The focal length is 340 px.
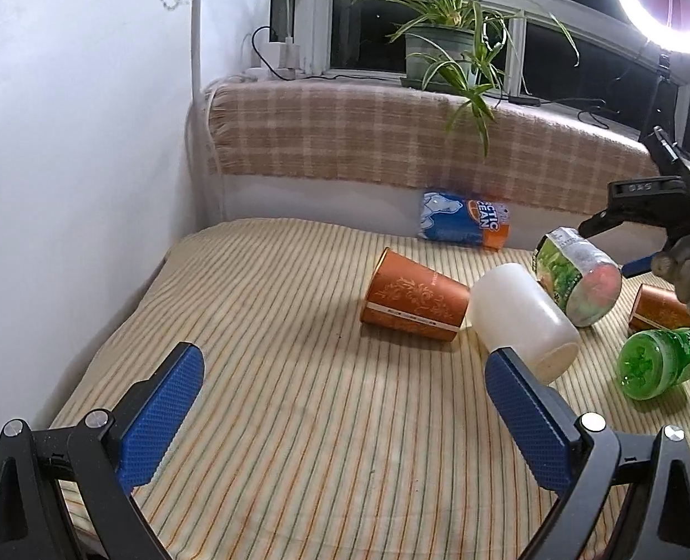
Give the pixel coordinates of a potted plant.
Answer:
(446,50)

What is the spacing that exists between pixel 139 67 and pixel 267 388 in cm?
37.7

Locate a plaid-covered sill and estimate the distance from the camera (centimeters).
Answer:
[396,144], 42.9 centimeters

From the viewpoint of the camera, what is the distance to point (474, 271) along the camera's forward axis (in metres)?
0.41

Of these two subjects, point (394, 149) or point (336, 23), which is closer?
point (394, 149)

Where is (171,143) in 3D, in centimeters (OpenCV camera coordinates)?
(-23.9, -18.3, 39.9)

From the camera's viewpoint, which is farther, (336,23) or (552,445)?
(336,23)

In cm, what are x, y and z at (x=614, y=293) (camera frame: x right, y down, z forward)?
(28.6, 2.1, 28.2)

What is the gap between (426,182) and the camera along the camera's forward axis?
452 mm

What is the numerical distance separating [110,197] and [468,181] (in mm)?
458

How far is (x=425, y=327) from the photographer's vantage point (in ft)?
0.93

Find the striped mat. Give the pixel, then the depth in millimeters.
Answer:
[285,400], 246 millimeters

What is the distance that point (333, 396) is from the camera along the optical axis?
0.25 metres

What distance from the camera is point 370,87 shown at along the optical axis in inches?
16.00

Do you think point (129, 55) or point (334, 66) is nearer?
point (129, 55)

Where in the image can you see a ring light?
(670,3)

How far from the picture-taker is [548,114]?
1.311 ft

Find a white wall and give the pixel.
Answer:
[35,149]

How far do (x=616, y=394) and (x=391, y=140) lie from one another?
1.335ft

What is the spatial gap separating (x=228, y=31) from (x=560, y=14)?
1.12 metres

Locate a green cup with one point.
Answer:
(659,359)

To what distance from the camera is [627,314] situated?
0.34 m

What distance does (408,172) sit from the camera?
44.8cm
